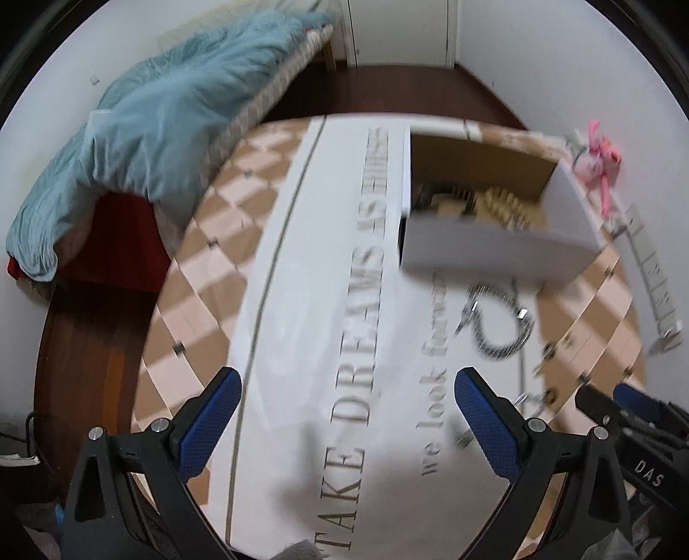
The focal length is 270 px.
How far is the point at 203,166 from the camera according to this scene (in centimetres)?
35.9

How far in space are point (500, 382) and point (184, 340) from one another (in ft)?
0.930

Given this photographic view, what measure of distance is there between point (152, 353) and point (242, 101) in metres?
0.519

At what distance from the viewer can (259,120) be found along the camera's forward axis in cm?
50.7

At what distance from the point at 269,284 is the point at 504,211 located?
25.7cm

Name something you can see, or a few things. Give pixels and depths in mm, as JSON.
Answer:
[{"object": "white lettered strip", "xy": [345, 302], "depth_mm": 220}, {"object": "blue blanket", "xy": [164, 116], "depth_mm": 254}]

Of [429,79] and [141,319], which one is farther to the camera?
[429,79]

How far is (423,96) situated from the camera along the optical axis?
1251 millimetres

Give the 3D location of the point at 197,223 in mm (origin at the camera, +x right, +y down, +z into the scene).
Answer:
(-188, -86, 286)

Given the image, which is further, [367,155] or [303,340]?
[367,155]

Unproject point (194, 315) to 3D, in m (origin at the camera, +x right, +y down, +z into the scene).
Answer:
(-0.150, 0.022, 0.230)

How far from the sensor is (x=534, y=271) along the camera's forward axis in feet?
0.627

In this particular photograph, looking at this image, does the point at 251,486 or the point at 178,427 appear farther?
the point at 251,486

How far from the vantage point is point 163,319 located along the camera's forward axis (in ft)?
0.759

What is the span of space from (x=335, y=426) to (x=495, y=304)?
165mm

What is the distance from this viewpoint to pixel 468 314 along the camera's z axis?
0.202 meters

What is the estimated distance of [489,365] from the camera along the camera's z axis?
0.182 metres

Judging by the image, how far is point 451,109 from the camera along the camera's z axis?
45.53 inches
